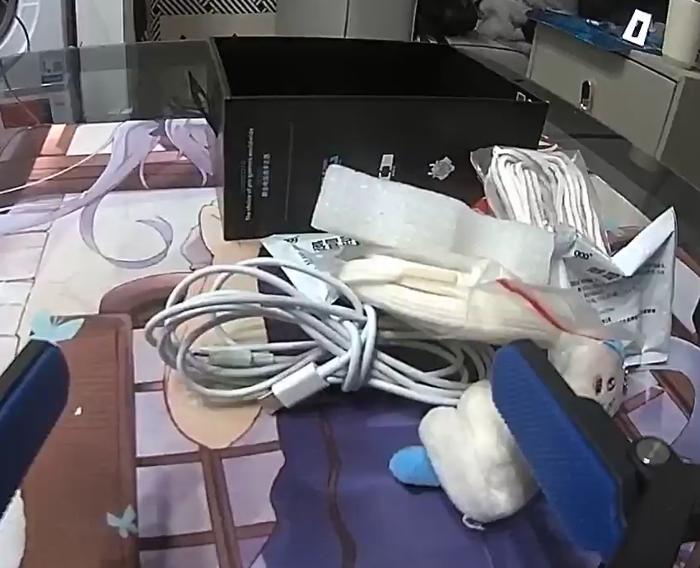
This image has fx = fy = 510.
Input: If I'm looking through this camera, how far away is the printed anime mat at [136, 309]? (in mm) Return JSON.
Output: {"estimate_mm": 201}
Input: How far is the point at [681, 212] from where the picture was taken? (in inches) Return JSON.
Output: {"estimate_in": 13.9}
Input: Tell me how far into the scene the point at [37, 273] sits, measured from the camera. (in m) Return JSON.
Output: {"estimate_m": 0.204}
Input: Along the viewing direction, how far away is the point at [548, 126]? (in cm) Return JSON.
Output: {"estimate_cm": 46.3}
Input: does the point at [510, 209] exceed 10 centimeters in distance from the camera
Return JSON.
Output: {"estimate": true}
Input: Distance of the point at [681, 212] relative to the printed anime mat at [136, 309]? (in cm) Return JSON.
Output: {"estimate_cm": 40.2}
